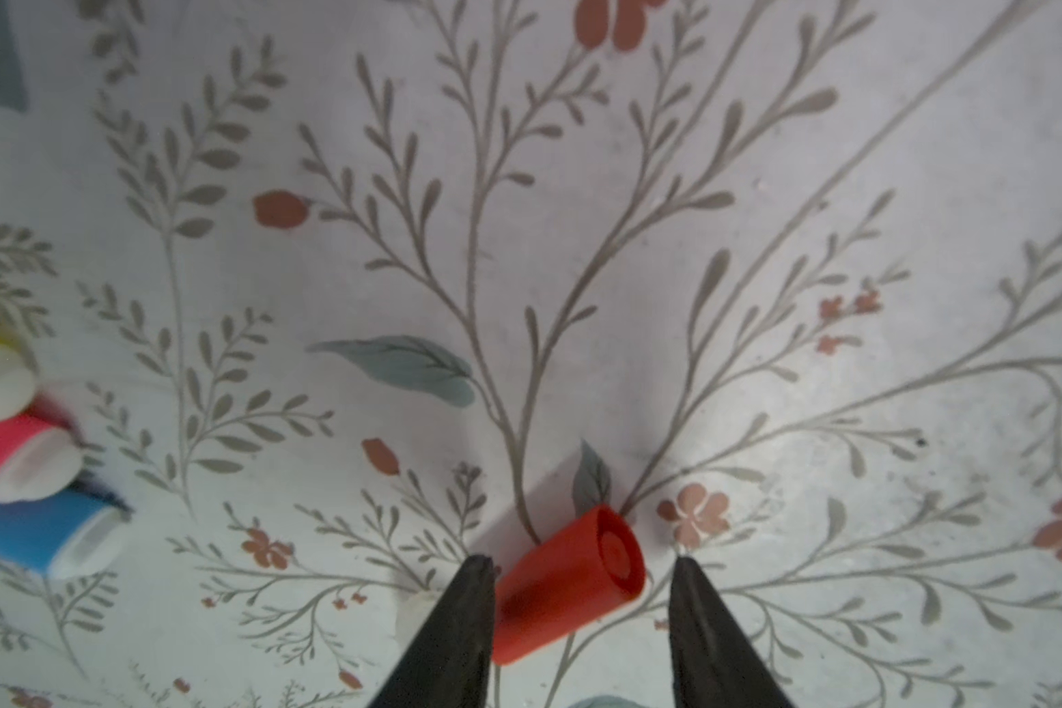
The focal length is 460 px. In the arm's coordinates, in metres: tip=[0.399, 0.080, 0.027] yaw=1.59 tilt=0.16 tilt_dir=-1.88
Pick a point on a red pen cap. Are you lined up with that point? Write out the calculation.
Red pen cap: pixel (570, 583)
Going straight down, the gripper lands at: (577, 582)
Offset right in the image ≈ -0.001 m
Offset up in the image ≈ 0.003 m
Image right, in the arm's axes = (cos(yaw), sin(yaw)) = (cos(1.59), sin(1.59)) = (-0.019, 1.000)
Image up, in the arm's axes = (-sin(yaw), cos(yaw)) = (-1.000, -0.019)
Move = offset right × image right + offset up × image up = -0.001 × (-0.019, 1.000) + 0.003 × (-1.000, -0.019) = (-0.003, -0.001) m
Goal = tip + move = (0.399, 0.080) + (-0.003, -0.001) = (0.396, 0.079) m
Length of the move = √((-0.003)² + (-0.001)²) = 0.003 m
Lined up (within 0.02 m)? 0.003 < 0.02, so yes
